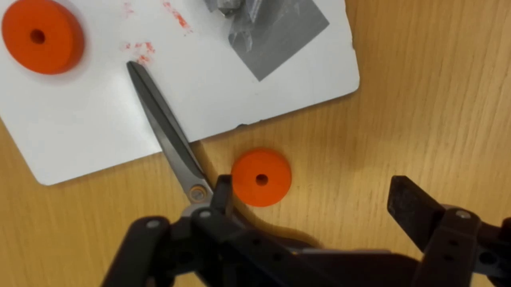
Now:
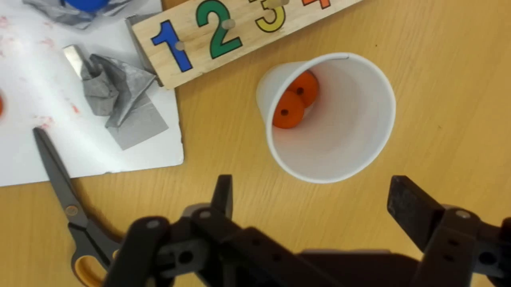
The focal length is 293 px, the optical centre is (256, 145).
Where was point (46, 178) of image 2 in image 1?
[157, 148]
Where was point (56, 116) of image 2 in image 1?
[156, 39]
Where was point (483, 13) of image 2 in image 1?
out of view
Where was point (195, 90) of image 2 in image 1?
out of view
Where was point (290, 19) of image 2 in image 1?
out of view
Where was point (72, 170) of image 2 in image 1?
[190, 129]
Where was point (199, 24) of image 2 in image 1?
out of view
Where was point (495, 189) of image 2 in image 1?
out of view
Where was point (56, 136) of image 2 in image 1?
[160, 73]
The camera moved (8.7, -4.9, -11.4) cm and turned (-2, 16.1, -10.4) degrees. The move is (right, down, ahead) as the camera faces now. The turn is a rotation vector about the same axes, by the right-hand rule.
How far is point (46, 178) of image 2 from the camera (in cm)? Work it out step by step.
In image 1: (157, 148)
Lens distortion: small
With the camera's turn undone = (157, 148) rotated by (2, -16.1, 10.4) degrees = (55, 108)
Disparity in y = 108 - 178 = -70 px
Pixels from centre = 108 - 145 = -37 px
Depth = (focal length * move down - pixels from centre * move ahead) / disparity = (293 * (-4.9) - (-37) * (-11.4)) / (-70) = (-1435.7 - 421.8) / (-70) = -1857.5 / (-70) = 26.5 cm
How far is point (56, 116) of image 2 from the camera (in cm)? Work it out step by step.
In image 1: (156, 39)
Lens distortion: small
With the camera's turn undone = (156, 39) rotated by (2, -16.1, 10.4) degrees = (76, -16)
Disparity in y = -16 - 116 = -132 px
Pixels from centre = -16 - 145 = -161 px
Depth = (focal length * move down - pixels from centre * move ahead) / disparity = (293 * (-4.9) - (-161) * (-11.4)) / (-132) = (-1435.7 - 1835.4) / (-132) = -3271.1 / (-132) = 24.8 cm
